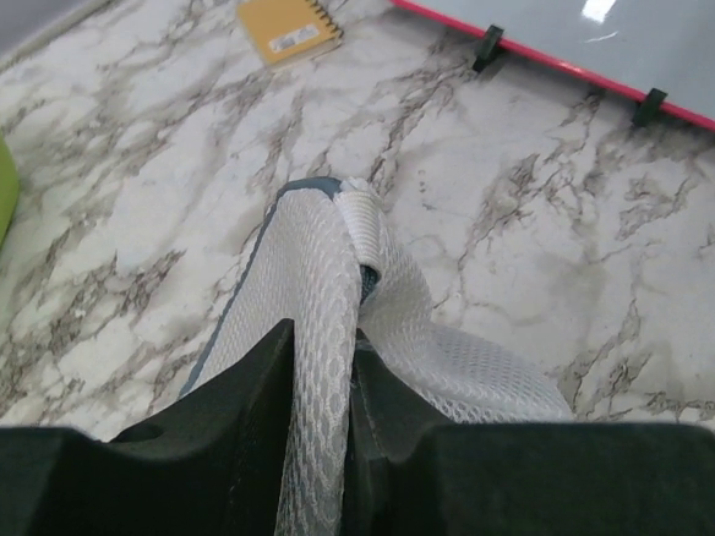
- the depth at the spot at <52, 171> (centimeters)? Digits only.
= 47.3
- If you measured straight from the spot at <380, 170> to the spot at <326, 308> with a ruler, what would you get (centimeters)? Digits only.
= 35.4
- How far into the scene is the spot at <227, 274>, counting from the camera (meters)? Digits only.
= 0.412
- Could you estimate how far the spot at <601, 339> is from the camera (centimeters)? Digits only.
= 37.4
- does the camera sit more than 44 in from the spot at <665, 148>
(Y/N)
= N
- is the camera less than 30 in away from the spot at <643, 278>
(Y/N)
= Y
